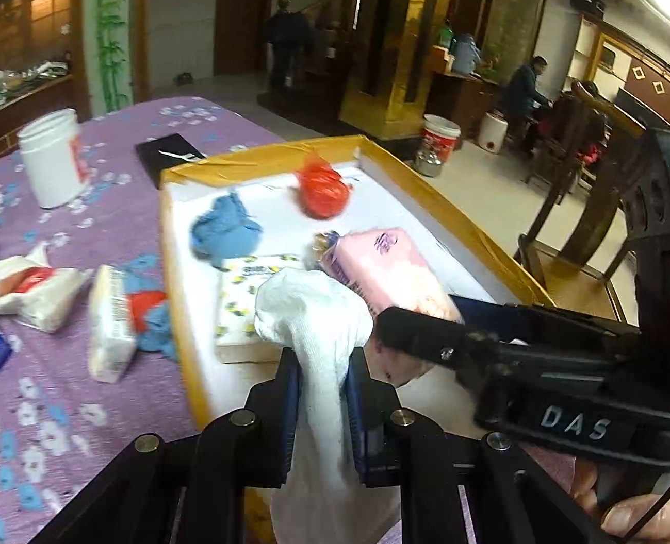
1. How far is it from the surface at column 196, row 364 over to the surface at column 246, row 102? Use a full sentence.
A string stretched from the surface at column 196, row 364 to the surface at column 246, row 102 would measure 3.42 meters.
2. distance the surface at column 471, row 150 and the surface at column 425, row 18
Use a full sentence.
The Euclidean distance from the surface at column 471, row 150 to the surface at column 425, row 18 measures 1.61 meters.
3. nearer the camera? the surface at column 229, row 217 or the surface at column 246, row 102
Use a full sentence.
Of the surface at column 229, row 217 and the surface at column 246, row 102, the shallower in depth is the surface at column 229, row 217.
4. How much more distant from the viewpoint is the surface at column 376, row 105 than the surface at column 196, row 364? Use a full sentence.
Compared with the surface at column 196, row 364, the surface at column 376, row 105 is farther from the lens by 1.76 meters.
